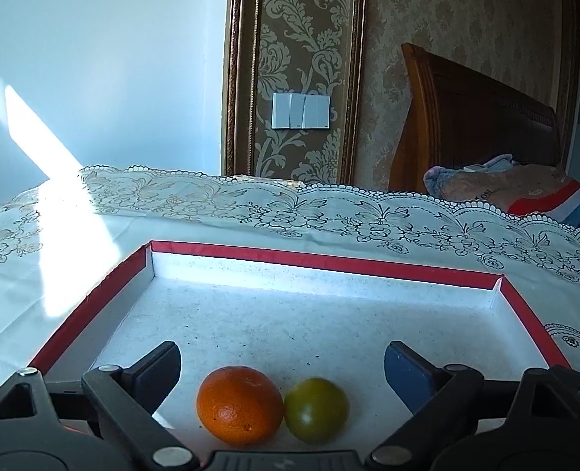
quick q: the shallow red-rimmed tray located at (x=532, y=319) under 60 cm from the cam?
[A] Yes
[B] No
[A] Yes
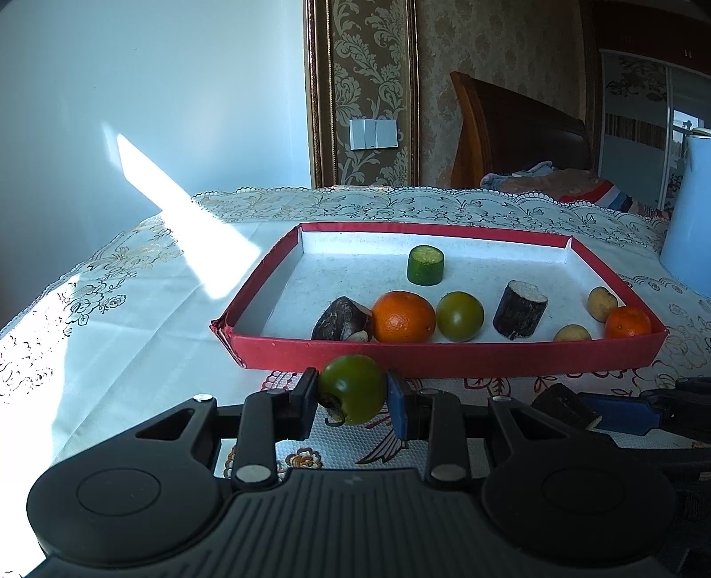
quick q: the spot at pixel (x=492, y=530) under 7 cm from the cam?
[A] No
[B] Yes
[B] Yes
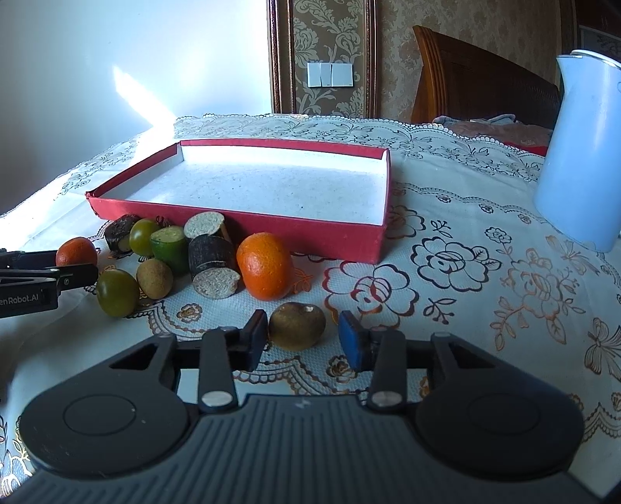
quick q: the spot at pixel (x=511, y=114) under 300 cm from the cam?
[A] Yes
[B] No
[A] Yes
